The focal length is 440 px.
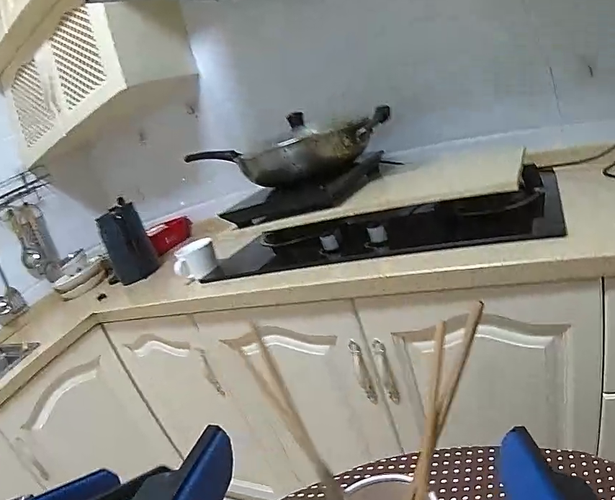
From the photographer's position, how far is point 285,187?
0.964 m

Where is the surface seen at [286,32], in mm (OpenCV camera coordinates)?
(-77, -627, 1173)

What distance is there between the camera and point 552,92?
0.920 m

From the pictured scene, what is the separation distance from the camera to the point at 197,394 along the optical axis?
1.081 meters

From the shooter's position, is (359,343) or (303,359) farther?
(303,359)

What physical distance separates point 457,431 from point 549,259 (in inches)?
15.47

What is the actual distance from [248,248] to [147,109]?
812mm

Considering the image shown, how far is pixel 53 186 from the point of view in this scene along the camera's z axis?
1594 millimetres

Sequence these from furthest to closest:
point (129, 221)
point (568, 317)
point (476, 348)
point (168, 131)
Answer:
1. point (168, 131)
2. point (129, 221)
3. point (476, 348)
4. point (568, 317)

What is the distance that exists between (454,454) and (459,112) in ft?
2.945

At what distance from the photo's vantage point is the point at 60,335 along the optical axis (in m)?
1.059

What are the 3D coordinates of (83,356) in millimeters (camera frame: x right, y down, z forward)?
(-626, 265, 1089)

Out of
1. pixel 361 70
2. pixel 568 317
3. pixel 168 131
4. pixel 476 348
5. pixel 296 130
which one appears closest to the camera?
pixel 568 317

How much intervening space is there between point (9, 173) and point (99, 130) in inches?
16.27

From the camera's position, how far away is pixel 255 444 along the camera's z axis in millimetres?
1069

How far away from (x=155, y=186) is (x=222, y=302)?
955 millimetres

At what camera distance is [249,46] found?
48.83 inches

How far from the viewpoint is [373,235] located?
0.784 metres

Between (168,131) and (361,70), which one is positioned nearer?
(361,70)

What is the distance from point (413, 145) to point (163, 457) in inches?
46.89

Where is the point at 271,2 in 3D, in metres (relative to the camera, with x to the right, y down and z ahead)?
(-0.123, -0.724, 1.153)

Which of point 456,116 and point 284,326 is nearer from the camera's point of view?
point 284,326

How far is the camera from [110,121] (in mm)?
1453
